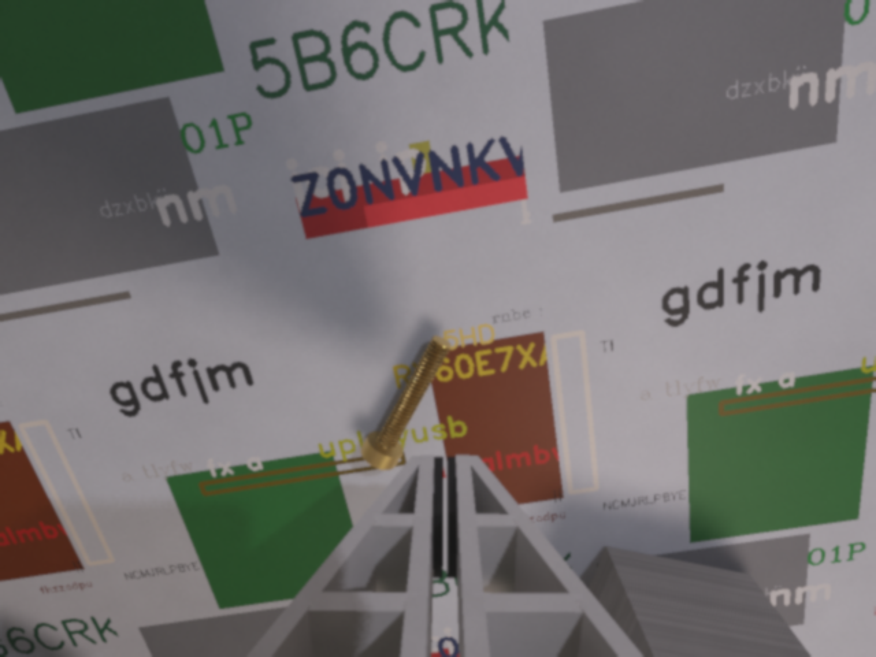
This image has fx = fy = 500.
Which way, up or down in its own camera frame, should the end effector shift to point directly at the spot at column 694, row 241?
(1) up (2) down
(1)
fingertips—the bolt distance?
(1) 2 centimeters (2) 6 centimeters (3) 1 centimeter (4) 4 centimeters
(4)
How much should the end effector move right or left, up or down, and forward or back to get to the spot at column 782, row 556?
(1) right by 11 centimeters; down by 6 centimeters; forward by 4 centimeters (2) left by 11 centimeters; up by 6 centimeters; forward by 4 centimeters (3) right by 11 centimeters; up by 6 centimeters; forward by 4 centimeters (4) left by 11 centimeters; down by 6 centimeters; forward by 4 centimeters
(1)
What is the remaining forward travel for the fingers to reach the spot at column 824, row 485? No need to be exact.
4 centimeters
